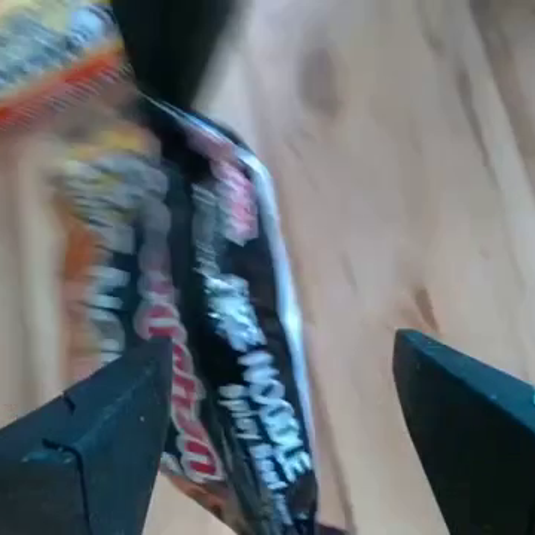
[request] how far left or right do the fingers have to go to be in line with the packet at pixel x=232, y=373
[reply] Left 0.013 metres.
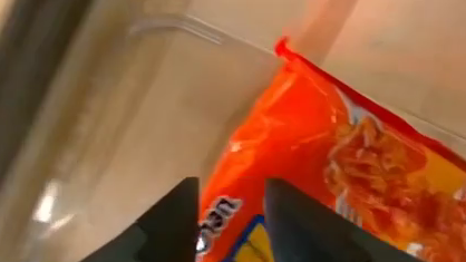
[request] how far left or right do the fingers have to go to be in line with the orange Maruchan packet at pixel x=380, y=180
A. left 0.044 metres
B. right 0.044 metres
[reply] B.
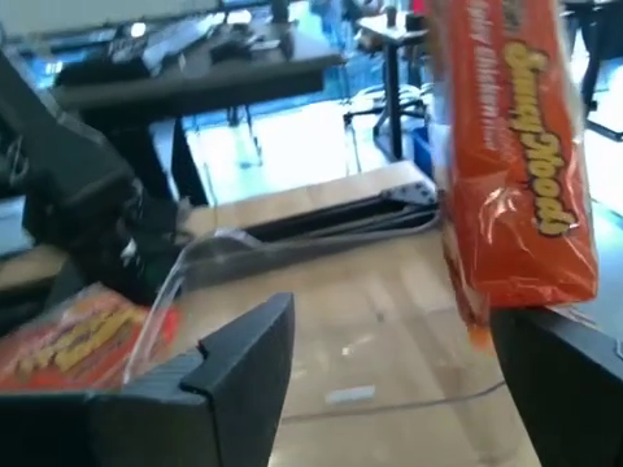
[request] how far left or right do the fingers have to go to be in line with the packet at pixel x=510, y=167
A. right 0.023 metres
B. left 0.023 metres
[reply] A.
